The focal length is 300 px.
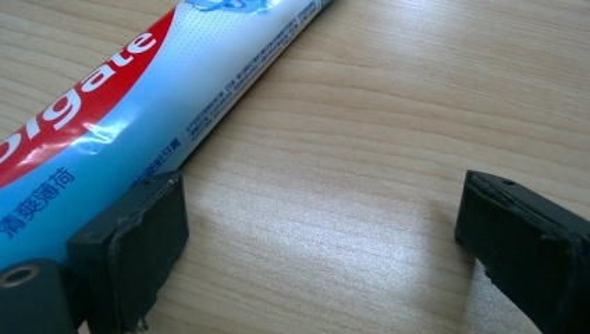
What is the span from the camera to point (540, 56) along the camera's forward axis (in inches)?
5.44

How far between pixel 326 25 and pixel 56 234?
135 mm

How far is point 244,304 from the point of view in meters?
0.093

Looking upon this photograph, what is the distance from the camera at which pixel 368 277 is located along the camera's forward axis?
9.7cm

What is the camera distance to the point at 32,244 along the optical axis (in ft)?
0.229

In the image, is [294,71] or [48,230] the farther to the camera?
[294,71]

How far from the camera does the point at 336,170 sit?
11.3 cm

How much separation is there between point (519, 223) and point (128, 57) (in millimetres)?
116

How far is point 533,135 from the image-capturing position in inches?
4.71

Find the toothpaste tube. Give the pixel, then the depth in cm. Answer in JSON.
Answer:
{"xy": [131, 105], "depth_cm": 8.7}

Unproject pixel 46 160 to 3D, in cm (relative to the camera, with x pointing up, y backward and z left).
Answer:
(0.1, -7.4, 6.1)

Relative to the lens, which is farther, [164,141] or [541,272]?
[164,141]

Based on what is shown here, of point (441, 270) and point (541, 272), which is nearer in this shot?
point (541, 272)

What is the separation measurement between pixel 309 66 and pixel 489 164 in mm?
83

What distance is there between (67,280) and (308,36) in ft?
0.429

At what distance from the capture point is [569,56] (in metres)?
0.138

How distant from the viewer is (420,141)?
0.389 ft

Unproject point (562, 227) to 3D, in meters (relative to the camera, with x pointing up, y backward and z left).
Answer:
(-0.012, -0.060, -0.054)
